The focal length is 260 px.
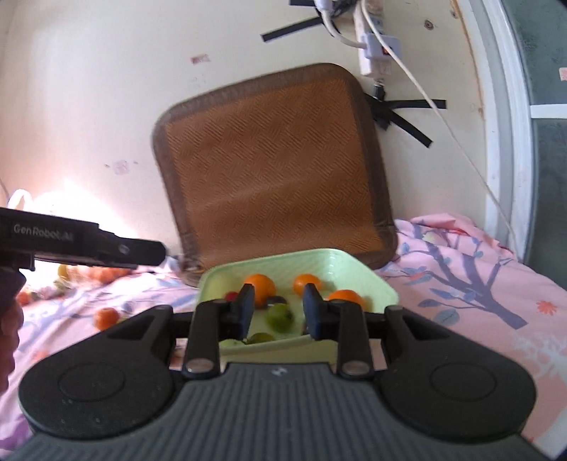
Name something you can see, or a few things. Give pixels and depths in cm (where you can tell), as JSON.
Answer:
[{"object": "small red fruit", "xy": [232, 295]}, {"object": "green fruit", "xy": [279, 316], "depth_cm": 24.2}, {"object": "pale green basin", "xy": [354, 262], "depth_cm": 28.1}, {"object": "brown woven cushion", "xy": [273, 170], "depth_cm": 42.4}]

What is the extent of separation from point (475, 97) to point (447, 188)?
0.21 m

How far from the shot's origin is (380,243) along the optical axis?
1.351 feet

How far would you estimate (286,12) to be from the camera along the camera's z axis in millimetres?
359

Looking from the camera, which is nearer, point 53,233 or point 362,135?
point 53,233

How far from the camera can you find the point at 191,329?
0.242ft

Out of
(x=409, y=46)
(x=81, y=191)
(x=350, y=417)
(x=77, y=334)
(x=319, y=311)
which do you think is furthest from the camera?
(x=81, y=191)

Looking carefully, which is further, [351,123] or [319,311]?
[351,123]

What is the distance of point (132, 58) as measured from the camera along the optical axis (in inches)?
15.33

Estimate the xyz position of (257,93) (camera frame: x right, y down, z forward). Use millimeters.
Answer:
(-32, -217, 391)

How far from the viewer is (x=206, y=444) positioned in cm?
3.3

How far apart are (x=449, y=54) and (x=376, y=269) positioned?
447 millimetres

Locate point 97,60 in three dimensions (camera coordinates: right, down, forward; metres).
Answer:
(-0.391, -0.362, 0.386)

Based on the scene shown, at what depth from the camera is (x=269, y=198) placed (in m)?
0.43

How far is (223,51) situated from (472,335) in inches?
21.20

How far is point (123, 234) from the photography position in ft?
1.62

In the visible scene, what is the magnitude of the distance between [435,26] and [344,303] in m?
0.57

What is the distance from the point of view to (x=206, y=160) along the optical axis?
0.43m
